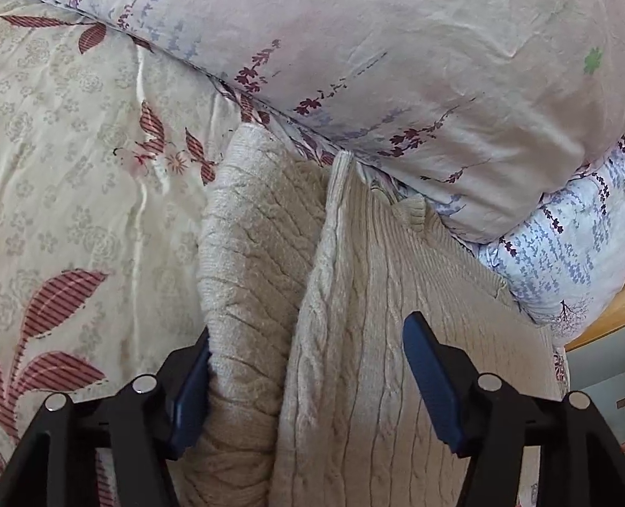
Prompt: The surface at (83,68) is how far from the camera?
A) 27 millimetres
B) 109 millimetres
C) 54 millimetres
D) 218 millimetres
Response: B

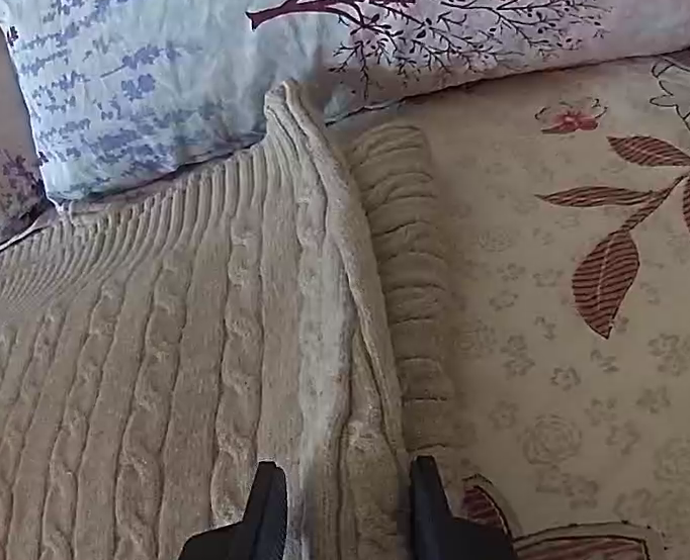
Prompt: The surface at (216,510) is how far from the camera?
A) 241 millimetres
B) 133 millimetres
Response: B

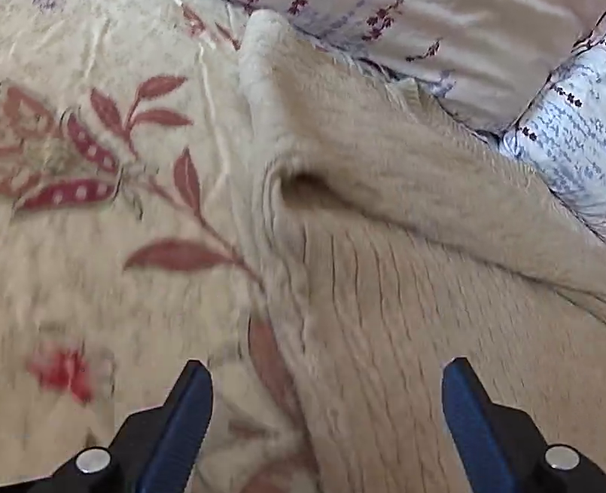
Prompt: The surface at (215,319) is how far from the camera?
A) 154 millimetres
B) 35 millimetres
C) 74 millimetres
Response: A

